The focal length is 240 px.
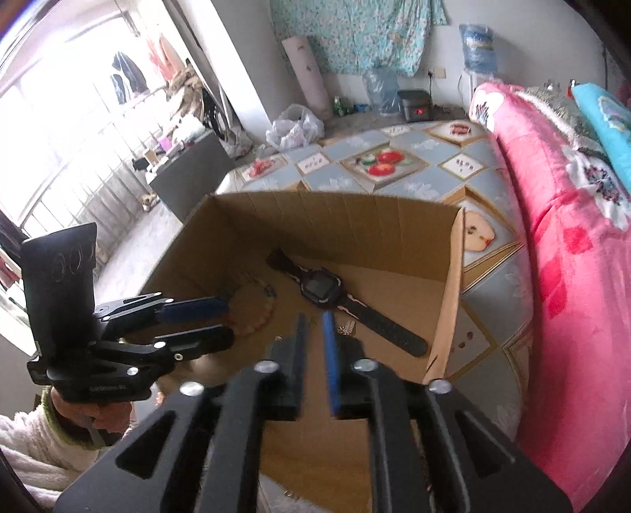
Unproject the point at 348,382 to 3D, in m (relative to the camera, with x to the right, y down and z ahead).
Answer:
(0.012, 0.041, 0.075)

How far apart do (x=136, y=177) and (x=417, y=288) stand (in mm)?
2677

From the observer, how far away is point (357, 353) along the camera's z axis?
88 mm

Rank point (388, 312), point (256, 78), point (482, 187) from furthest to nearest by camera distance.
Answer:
1. point (256, 78)
2. point (482, 187)
3. point (388, 312)

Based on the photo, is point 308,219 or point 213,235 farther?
point 213,235

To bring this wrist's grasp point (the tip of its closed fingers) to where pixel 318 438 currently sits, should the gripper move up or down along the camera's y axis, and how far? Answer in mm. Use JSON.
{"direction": "down", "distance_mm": 134}

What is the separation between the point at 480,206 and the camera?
272 millimetres

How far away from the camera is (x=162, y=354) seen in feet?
0.373

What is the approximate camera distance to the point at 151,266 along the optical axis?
134.8cm

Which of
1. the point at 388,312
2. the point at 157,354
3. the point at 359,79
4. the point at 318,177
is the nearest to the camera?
the point at 157,354

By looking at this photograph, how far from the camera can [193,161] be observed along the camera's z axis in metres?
1.322

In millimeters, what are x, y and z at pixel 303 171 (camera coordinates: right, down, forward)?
(-20, -181, 466)

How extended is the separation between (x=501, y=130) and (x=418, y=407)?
605 mm

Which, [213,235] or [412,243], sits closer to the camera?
[412,243]

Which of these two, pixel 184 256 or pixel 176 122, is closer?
pixel 184 256

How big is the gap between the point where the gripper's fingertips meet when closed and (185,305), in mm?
117

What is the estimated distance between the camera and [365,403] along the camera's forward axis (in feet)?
0.215

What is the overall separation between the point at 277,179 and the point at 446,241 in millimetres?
375

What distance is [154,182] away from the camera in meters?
1.201

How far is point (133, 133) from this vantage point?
1.703 meters

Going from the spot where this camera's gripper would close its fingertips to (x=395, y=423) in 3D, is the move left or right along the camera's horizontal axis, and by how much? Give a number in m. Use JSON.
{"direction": "right", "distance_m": 0.021}

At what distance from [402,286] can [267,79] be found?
6.134 feet

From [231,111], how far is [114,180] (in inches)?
53.36

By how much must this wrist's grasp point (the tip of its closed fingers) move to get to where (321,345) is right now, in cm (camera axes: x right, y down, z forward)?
(0.8, 5.2, 11.8)

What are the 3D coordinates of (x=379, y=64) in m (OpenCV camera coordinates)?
(0.504, -1.494, 1.353)

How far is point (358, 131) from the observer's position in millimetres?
1510

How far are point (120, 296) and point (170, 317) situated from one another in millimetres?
1695
